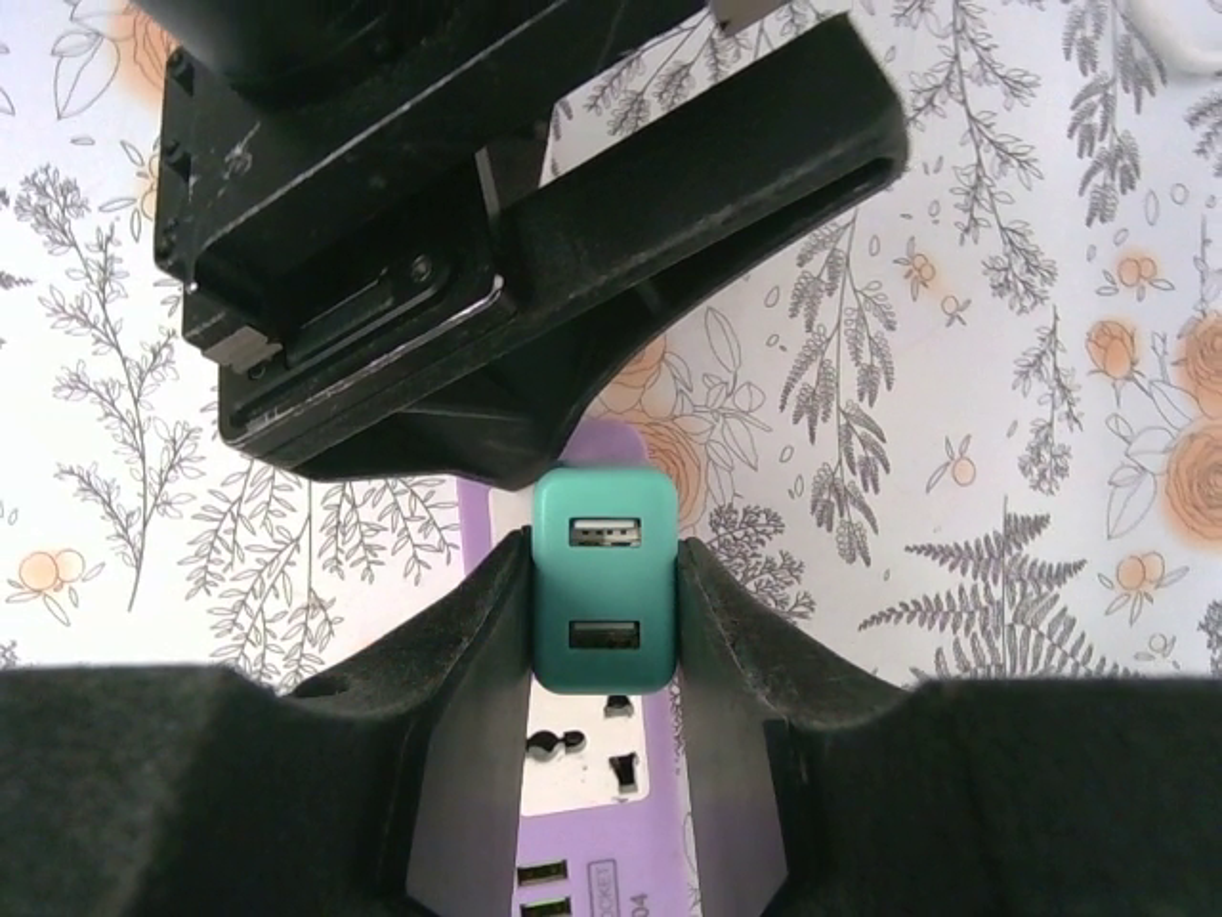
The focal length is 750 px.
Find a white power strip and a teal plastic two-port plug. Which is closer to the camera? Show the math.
White power strip: at (575, 778), depth ≈ 18.9 cm
Teal plastic two-port plug: at (604, 526), depth ≈ 12.9 cm
Comparison: 12.9 < 18.9
Answer: teal plastic two-port plug
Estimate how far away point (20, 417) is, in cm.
20.2
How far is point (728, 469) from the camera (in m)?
0.226
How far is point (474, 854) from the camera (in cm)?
7.7
